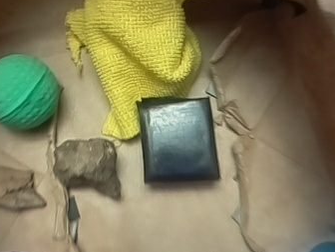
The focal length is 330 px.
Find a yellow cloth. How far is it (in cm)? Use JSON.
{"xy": [137, 26], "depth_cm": 16.6}
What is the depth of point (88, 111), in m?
0.20
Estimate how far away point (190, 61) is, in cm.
18.3
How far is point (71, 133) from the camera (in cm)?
20.1
